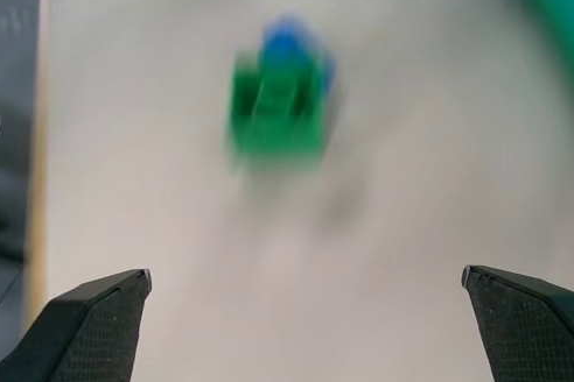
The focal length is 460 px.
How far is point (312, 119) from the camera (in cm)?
16.7
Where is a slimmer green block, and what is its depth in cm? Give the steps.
Location: (277, 117)
Opposite edges: (231, 106), (324, 106)
Size in pixels = 324 − 231 = 93 px
Actual size ≈ 3.4 cm
Distance from the camera = focal length × actual size ÷ size in pixels = 460 × 3.4 ÷ 93 = 16.8 cm
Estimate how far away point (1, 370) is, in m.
0.061
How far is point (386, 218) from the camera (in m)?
0.174
